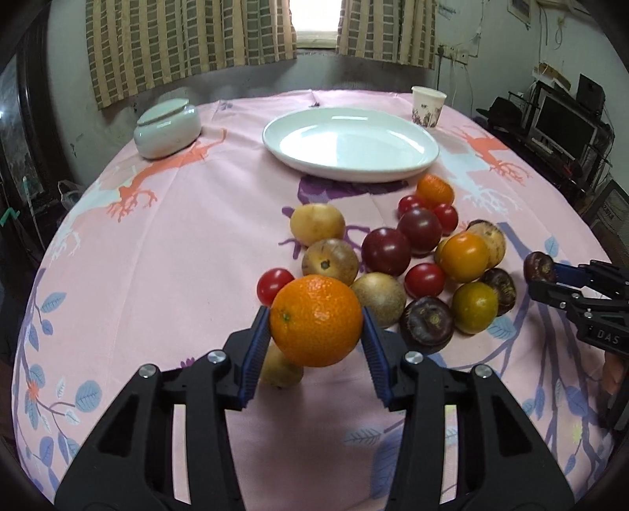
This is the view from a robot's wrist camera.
1. what depth is the pink-clothed table near (177,252) at
Measure in m.
0.205
2. what depth is point (291,366) at
Measure in m.
0.126
3. what depth is the white plate near (350,144) at
Measure in m.
0.341
4. what depth is point (338,339) at
Measure in m.
0.100
5. what depth is point (474,279) at
Measure in m.
0.147
